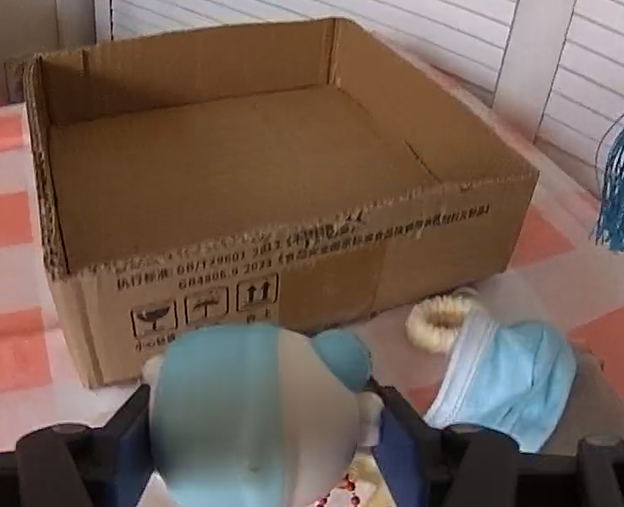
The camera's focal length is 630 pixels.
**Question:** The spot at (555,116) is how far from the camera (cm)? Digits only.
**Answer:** 52.8

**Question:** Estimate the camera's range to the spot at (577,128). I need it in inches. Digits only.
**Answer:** 20.4

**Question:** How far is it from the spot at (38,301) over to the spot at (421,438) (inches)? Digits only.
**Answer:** 10.7

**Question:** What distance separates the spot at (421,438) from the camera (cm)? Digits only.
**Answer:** 10.0

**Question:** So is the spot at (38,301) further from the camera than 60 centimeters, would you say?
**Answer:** no

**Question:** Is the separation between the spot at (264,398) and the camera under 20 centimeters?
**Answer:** yes

